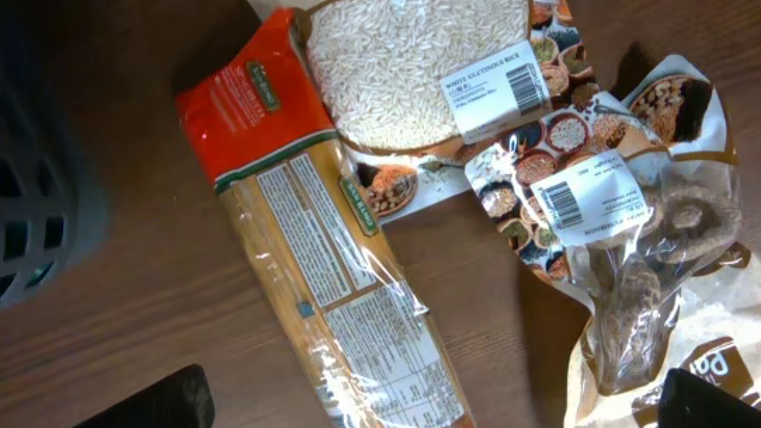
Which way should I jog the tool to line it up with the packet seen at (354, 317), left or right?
left

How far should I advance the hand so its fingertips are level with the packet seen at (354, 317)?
4.8 inches

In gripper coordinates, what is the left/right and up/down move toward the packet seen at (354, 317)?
left 1.7 inches, down 2.8 inches

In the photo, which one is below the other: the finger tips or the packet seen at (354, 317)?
the finger tips

